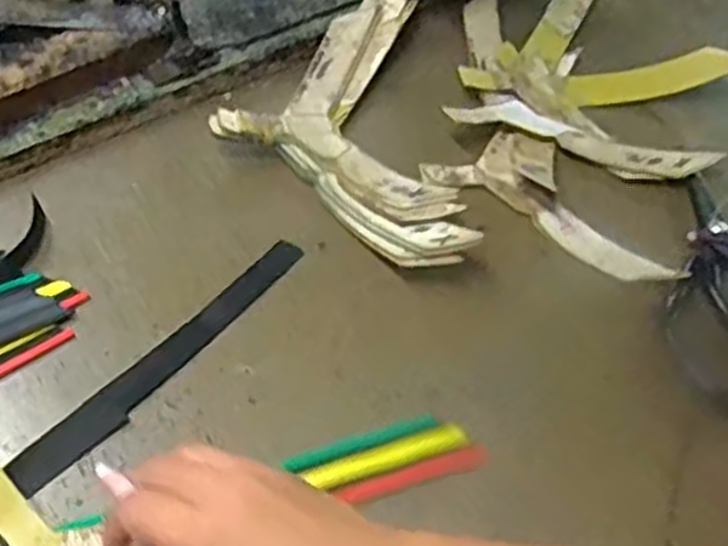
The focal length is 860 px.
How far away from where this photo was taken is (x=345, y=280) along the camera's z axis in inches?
19.24

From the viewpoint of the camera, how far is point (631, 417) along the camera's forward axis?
0.446 meters

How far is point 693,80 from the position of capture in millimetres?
596

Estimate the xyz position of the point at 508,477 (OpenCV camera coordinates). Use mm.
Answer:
(70, 100, 423)

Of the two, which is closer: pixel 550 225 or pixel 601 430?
pixel 601 430

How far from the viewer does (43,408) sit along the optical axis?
1.371 feet

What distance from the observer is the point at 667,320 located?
19.08 inches

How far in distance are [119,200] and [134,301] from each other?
0.078 metres

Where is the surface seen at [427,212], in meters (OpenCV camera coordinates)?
(0.035, -0.034, 0.496)

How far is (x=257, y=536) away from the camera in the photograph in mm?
318

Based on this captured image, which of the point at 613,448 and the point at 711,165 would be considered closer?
the point at 613,448

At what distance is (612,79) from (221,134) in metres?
0.267

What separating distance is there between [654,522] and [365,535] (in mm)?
162

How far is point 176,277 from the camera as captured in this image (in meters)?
0.475

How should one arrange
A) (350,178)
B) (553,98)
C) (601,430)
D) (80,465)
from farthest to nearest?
(553,98)
(350,178)
(601,430)
(80,465)

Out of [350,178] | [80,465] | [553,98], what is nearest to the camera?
[80,465]

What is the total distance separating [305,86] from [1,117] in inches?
7.60

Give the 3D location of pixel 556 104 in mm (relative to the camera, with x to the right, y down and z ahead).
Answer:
(127, -112, 594)

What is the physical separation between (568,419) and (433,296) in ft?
0.326

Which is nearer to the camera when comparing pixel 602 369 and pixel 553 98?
pixel 602 369

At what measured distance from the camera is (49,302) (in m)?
0.450

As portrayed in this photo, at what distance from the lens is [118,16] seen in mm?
555

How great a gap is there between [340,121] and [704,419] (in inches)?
10.95
